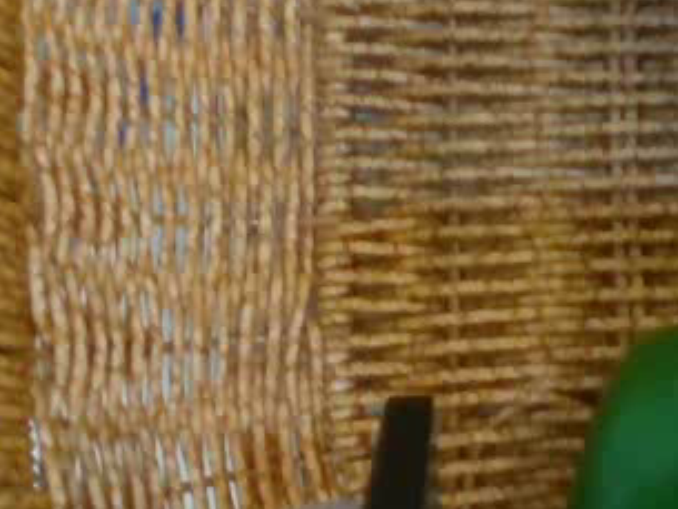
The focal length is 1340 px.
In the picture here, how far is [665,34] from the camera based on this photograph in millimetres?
246

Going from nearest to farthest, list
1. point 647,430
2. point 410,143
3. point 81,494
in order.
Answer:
point 647,430
point 81,494
point 410,143

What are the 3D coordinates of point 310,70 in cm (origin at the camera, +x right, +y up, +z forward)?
(-0.6, 3.6, 26.1)

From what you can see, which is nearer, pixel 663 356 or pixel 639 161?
pixel 663 356

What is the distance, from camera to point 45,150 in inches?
9.07

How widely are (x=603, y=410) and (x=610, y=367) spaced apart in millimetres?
51

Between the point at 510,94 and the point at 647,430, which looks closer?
the point at 647,430

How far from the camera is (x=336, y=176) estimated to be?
261 millimetres

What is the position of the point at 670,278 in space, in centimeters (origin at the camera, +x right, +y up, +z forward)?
(6.0, -0.5, 24.2)

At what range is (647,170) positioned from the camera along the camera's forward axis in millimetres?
245

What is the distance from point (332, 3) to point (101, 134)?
0.054 meters

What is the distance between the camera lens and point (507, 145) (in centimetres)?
25.1

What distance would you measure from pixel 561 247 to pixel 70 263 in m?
0.087

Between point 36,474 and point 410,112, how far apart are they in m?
0.094

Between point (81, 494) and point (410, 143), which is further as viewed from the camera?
point (410, 143)

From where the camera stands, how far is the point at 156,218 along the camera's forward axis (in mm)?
246

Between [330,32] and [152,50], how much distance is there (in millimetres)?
36

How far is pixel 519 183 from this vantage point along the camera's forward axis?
0.827ft

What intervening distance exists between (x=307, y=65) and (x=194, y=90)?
0.023 m

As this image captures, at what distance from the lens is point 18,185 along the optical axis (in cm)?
22.6

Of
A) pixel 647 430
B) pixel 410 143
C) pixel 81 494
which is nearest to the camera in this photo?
pixel 647 430

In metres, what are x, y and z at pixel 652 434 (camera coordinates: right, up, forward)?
(0.044, -0.025, 0.186)

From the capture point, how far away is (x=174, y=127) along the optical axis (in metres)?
0.249
